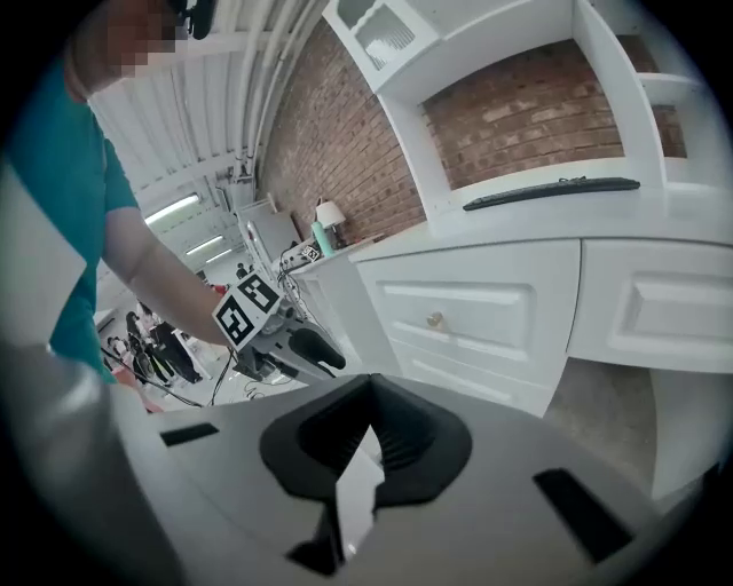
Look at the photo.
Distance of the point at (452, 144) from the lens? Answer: 57.7 cm
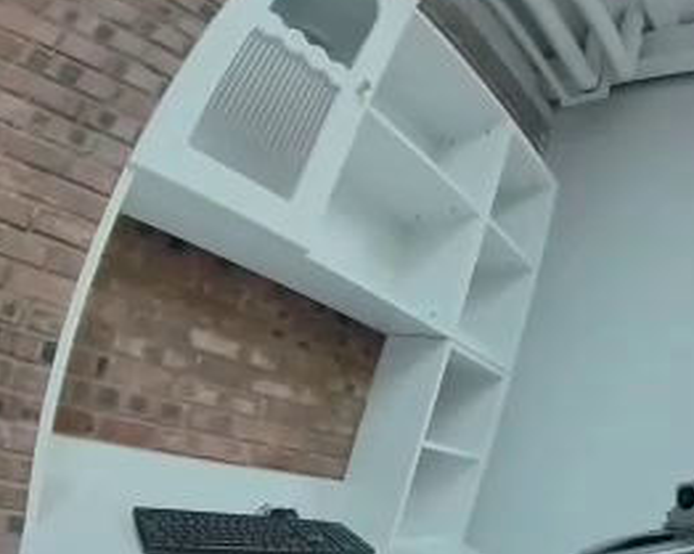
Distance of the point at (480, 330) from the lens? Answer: 114.1 cm
